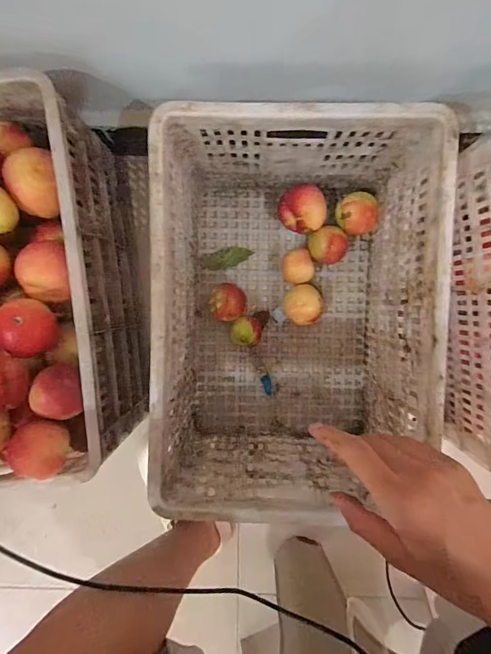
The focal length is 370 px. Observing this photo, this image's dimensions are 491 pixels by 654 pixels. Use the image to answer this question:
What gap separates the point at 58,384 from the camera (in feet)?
1.405

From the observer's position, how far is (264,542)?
0.714m

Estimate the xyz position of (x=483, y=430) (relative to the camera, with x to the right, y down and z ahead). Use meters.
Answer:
(0.342, 0.149, 0.535)

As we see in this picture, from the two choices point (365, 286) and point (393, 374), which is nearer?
point (393, 374)

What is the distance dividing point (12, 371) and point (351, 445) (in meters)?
0.366

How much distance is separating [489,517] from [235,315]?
456mm

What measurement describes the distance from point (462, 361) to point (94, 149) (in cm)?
64.5

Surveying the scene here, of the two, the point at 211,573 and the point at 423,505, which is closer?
the point at 423,505

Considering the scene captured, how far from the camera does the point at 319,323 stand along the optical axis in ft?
2.238

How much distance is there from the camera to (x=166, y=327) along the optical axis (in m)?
0.434

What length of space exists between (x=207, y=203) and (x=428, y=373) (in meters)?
0.458

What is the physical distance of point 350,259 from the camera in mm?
672

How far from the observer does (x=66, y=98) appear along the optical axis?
1.563ft

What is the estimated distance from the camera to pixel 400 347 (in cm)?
50.8

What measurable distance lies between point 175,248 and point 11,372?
0.770 ft

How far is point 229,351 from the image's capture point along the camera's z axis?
685mm

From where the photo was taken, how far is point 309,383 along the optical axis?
2.256ft

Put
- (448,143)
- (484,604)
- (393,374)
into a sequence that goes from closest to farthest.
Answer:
(484,604), (448,143), (393,374)

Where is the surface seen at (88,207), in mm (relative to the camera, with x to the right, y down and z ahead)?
(-209, -160, 496)

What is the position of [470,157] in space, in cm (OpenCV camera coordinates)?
(30.1, -22.7, 49.9)

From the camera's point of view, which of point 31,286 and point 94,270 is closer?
point 31,286

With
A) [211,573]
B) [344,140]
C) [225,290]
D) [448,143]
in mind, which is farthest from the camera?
[211,573]

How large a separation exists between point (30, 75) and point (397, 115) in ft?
1.348
